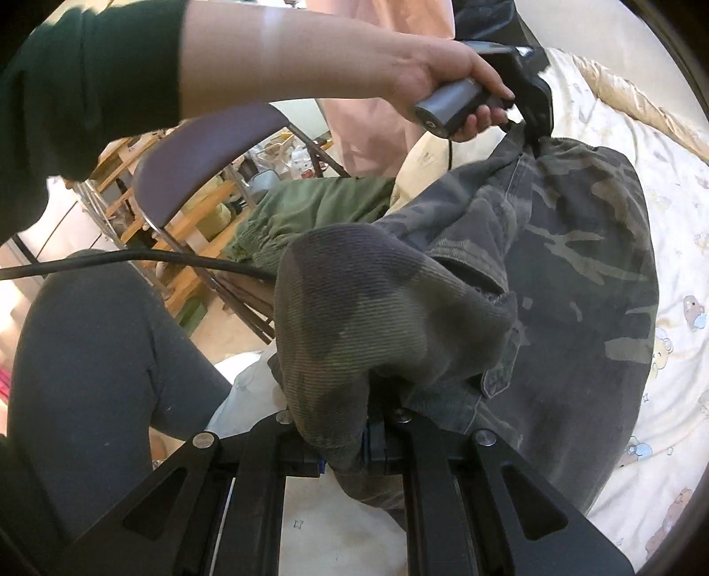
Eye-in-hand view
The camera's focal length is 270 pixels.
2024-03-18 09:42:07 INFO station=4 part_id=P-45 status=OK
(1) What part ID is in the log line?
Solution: The part ID is P-45.
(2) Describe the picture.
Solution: A black gripper holds part of a camouflage garment over a white patterned sheet, while a person's hand holds a dark device at the garment's far end, with a folding chair and clutter behind.
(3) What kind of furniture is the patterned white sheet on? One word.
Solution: Bed
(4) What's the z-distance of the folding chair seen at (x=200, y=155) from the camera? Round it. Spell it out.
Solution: Fifty-one centimetres.
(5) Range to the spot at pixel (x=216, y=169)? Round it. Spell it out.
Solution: Fifty-four centimetres.
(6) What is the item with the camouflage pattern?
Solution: A piece of clothing
